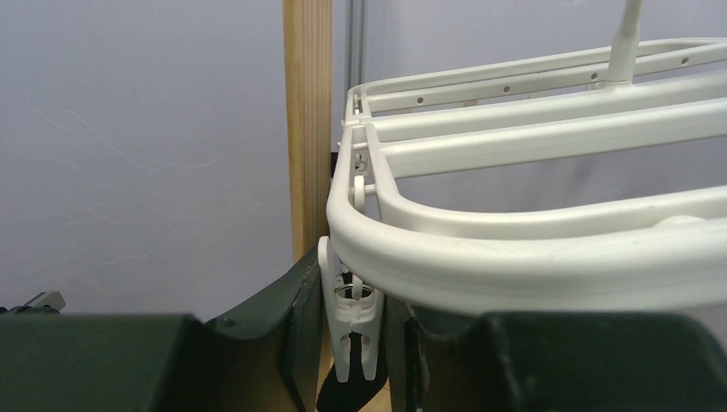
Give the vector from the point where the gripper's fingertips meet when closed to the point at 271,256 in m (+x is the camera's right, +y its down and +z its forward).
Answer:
(-0.174, 0.074, 0.600)

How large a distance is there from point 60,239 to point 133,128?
0.588ft

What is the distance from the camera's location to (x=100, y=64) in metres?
0.46

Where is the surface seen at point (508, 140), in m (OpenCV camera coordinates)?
(0.067, -0.031, 0.164)

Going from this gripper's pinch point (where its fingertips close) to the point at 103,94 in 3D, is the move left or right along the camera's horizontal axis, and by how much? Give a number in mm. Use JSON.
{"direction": "left", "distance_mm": 330}

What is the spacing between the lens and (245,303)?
0.289 feet

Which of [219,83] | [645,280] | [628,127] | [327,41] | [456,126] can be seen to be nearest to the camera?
[645,280]

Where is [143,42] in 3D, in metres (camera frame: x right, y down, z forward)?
(-0.285, -0.222, 0.486)

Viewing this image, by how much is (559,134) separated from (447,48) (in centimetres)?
48.4

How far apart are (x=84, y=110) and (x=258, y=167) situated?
264 mm

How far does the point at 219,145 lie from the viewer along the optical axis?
0.60m

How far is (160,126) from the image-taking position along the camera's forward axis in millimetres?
535

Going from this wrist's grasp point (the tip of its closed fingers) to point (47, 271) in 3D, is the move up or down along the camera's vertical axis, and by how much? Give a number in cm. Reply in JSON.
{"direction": "down", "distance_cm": 6.5}

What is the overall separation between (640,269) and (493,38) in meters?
0.55

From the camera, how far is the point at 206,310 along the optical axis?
2.258 ft

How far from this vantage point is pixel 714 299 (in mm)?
71

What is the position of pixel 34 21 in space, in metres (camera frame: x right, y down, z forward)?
(-0.365, -0.212, 0.414)

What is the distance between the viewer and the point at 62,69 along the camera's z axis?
1.450ft

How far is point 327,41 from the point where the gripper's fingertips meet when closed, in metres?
0.23

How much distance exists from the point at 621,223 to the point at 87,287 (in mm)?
657

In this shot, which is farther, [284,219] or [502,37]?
[284,219]

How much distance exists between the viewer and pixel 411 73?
0.65 m

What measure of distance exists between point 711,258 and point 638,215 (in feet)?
0.06

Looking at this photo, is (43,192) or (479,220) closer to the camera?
(479,220)

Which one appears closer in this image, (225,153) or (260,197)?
(225,153)

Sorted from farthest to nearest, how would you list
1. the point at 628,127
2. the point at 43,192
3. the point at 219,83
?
the point at 219,83 > the point at 43,192 > the point at 628,127

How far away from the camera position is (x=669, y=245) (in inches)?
2.81
